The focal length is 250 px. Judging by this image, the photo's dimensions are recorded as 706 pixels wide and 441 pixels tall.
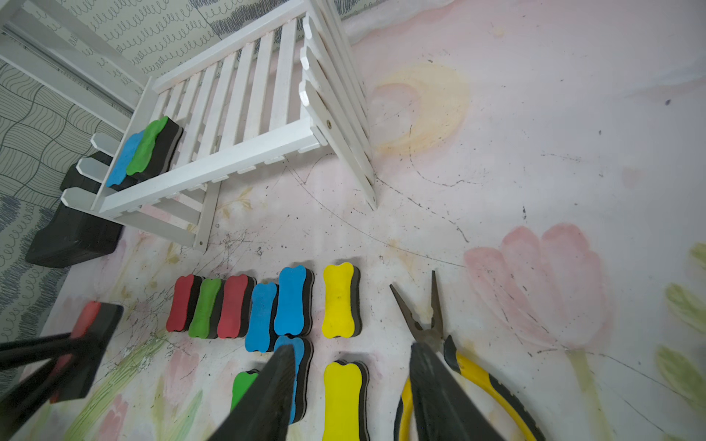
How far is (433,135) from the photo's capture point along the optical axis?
1.031 feet

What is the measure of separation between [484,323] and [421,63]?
13.29 inches

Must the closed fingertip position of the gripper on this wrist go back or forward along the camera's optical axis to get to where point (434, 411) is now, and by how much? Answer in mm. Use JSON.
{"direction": "back", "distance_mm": 23}

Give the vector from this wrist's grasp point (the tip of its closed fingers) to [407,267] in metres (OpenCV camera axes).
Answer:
(0.062, 0.001, 0.170)

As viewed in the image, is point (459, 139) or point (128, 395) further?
point (128, 395)

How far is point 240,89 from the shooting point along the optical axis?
10.82 inches

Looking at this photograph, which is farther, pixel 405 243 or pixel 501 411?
pixel 405 243

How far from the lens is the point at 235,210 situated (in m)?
0.408

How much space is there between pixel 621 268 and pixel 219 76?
0.472 metres

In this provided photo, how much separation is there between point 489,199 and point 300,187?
9.71 inches

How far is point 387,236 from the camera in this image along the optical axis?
0.287 m

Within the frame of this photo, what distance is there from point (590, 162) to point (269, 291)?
359mm

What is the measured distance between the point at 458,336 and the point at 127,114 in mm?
487

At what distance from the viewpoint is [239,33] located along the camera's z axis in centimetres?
31.3

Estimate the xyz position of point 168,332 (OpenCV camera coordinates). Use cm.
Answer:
(-26.8, 16.1, 36.5)

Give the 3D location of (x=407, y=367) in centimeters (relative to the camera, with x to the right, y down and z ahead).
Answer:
(5.5, 13.2, 23.0)

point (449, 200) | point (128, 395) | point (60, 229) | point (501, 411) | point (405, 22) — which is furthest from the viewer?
point (60, 229)

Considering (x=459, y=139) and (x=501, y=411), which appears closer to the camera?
(x=501, y=411)

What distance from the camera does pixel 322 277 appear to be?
0.300m

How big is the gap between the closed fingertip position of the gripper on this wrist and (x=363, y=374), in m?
0.161

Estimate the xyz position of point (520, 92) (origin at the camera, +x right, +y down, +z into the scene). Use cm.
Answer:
(20.2, -13.6, 29.0)

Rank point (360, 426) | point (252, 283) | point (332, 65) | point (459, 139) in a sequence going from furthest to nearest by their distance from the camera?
point (252, 283) → point (459, 139) → point (332, 65) → point (360, 426)

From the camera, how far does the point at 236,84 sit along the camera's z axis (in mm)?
282

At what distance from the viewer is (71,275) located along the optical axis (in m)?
0.534

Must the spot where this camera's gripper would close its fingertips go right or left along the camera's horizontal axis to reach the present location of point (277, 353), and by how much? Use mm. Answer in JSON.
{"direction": "left", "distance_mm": 25}

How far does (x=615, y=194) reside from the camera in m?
0.218

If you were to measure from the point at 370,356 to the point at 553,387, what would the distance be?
0.146m
